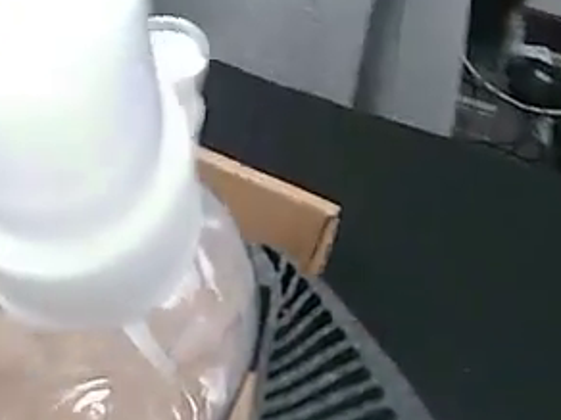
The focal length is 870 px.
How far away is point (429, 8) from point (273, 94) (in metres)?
0.241

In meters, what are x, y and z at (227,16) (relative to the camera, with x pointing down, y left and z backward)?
(-0.126, 0.033, -0.564)

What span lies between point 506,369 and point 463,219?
0.064 metres

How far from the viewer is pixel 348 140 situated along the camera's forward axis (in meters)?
0.374

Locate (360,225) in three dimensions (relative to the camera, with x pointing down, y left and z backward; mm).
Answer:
(6, -30, -346)

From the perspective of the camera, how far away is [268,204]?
0.296 meters

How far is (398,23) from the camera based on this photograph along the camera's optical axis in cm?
59.3

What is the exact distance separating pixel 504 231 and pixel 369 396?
26.7 centimetres

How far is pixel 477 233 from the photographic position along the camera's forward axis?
1.158 feet

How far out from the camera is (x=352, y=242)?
0.339 meters

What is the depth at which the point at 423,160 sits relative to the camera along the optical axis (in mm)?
374

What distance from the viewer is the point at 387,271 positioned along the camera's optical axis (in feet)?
1.094

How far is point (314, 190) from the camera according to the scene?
1.156ft

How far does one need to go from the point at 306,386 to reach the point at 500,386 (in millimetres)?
224
